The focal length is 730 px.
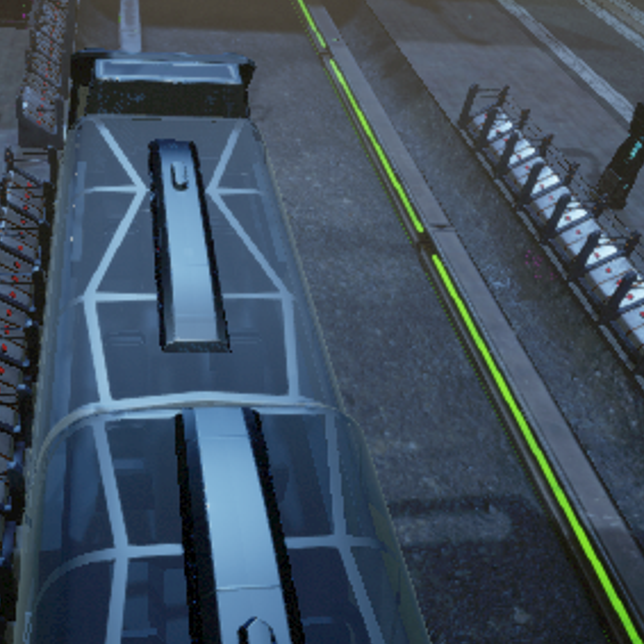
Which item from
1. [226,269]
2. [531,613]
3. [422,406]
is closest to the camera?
[226,269]

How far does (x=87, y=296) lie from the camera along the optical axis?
259 inches

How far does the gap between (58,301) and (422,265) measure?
10.4 meters

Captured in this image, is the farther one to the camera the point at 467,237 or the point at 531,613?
the point at 467,237

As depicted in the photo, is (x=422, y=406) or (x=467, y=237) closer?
(x=422, y=406)

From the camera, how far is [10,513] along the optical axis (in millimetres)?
9071

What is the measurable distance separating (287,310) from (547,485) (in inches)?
296

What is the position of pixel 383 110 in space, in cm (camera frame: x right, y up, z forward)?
(162, 598, 2027)

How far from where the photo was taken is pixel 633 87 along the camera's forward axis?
23276 millimetres

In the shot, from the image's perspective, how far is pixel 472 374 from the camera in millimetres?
14593

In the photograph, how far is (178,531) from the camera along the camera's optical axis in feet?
22.8

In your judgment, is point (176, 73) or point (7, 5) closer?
point (176, 73)

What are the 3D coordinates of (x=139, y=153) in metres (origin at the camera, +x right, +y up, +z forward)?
(-2.53, 2.34, 9.58)

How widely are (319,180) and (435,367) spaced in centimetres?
632

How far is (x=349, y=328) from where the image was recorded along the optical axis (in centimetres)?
1482

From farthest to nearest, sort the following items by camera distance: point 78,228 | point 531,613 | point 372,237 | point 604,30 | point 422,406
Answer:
point 604,30, point 372,237, point 422,406, point 531,613, point 78,228

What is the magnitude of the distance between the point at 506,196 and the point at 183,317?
41.1 feet

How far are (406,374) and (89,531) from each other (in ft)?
27.6

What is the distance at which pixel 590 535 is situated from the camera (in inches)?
461

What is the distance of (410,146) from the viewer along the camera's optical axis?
20.1 metres

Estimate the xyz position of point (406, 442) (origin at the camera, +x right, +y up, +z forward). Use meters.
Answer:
(1.33, -1.98, 13.10)

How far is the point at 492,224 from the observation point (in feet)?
57.0

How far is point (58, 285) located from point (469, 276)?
9.78 meters
